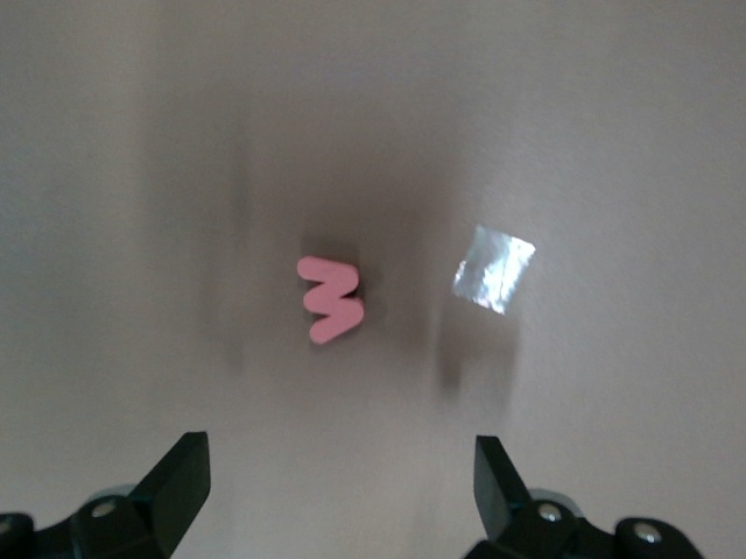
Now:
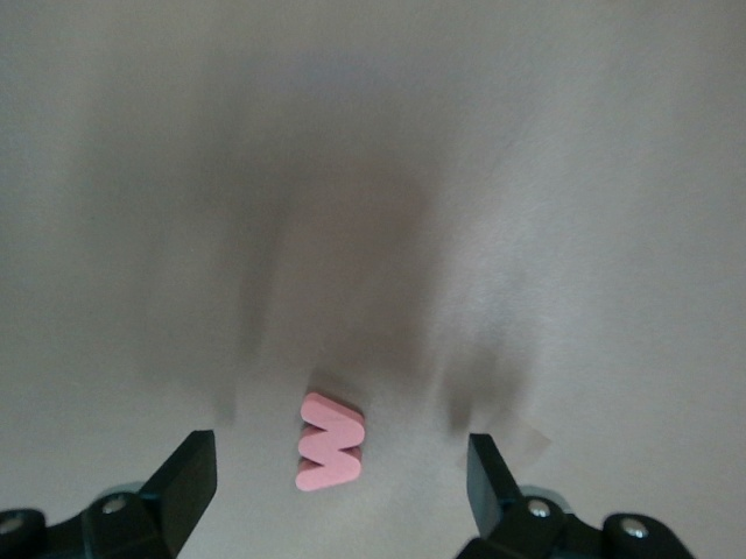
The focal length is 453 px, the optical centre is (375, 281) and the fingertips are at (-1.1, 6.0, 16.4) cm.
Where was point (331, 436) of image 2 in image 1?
[330, 286]
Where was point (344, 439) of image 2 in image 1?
[342, 286]
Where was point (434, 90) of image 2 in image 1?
out of view
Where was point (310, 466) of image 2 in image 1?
[318, 318]
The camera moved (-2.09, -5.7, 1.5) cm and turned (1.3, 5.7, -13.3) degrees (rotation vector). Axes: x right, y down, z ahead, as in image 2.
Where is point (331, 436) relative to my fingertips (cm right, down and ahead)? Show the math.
In image 1: (330, 286)
Lens distortion: small
Corrected for the turn = (330, 286) rotated by (-1.3, -5.7, 13.3) degrees = (283, 280)
Disparity in y = 280 - 436 = -156 px
Pixels from centre = 280 - 281 = -1 px
Depth = (focal length * move down - pixels from centre * move ahead) / disparity = (453 * (-5.7) - (-1) * 1.5) / (-156) = (-2582.1 - (-1.5)) / (-156) = -2580.6 / (-156) = 16.5 cm
Right of the camera = (x - centre x) * depth / focal length = (331 - 375) * 16.5 / 453 = -1.6 cm
Down from the camera = (y - centre y) * depth / focal length = (436 - 281) * 16.5 / 453 = 5.6 cm
From the fingertips = (right, down, depth) - fingertips = (-1.6, 5.6, 16.5) - (-1.1, 6.0, 16.4) = (-0.5, -0.4, 0.1) cm
Would closing now pinch that exact spot? yes
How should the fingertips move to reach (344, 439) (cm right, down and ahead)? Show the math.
In image 1: (342, 286)
Lens distortion: small
Corrected for the turn = (342, 286) rotated by (-1.3, -5.7, 13.3) degrees = (295, 283)
Disparity in y = 283 - 439 = -156 px
Pixels from centre = 283 - 281 = 2 px
Depth = (focal length * move down - pixels from centre * move ahead) / disparity = (453 * (-5.7) - 2 * 1.5) / (-156) = (-2582.1 - 3) / (-156) = -2585.1 / (-156) = 16.6 cm
Right of the camera = (x - centre x) * depth / focal length = (344 - 375) * 16.6 / 453 = -1.1 cm
Down from the camera = (y - centre y) * depth / focal length = (439 - 281) * 16.6 / 453 = 5.8 cm
From the fingertips = (right, down, depth) - fingertips = (-1.1, 5.8, 16.6) - (-1.1, 6.0, 16.4) = (0.0, -0.2, 0.2) cm
Would closing now pinch that exact spot? yes
